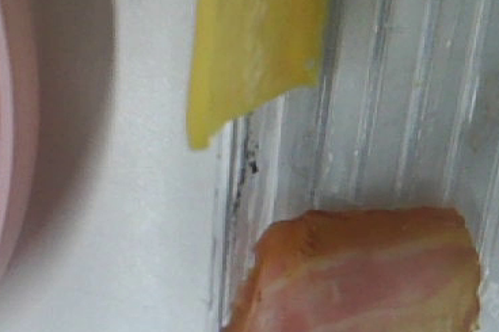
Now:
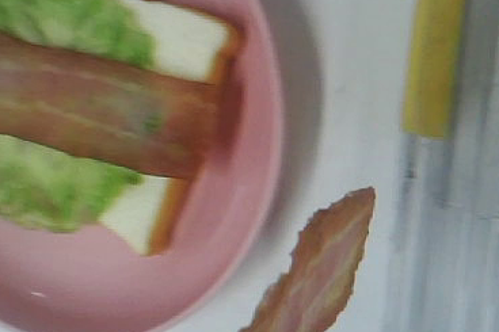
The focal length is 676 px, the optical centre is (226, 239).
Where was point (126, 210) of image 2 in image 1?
out of view
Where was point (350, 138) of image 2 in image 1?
[162, 80]
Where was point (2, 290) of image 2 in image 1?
out of view
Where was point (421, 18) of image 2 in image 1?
out of view
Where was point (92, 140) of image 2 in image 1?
out of view
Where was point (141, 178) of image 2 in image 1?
out of view
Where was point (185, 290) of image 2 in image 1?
out of view
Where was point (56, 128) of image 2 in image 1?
out of view
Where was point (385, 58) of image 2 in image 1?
out of view
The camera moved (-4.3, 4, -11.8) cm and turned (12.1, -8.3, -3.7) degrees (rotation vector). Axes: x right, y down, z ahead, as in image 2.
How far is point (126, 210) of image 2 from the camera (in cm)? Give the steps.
Same point in image 1: out of view, so can't triangulate
Depth ≈ 30.0 cm
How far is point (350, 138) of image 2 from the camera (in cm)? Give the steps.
Same point in image 1: (162, 80)
Lens distortion: small
Without the rotation = (162, 80) rotated by (-12.1, 8.3, 3.7) degrees = (266, 225)
Shift in y = 225 − 138 = 87 px
Pixels from centre = 225 − 239 = -14 px
Depth = (focal length × move down − pixels from centre × move ahead) / shift = (676 × 4 − (-14) × (-11.8)) / 87 = (2704 − 165.2) / 87 = 2538.8 / 87 = 29.2 cm
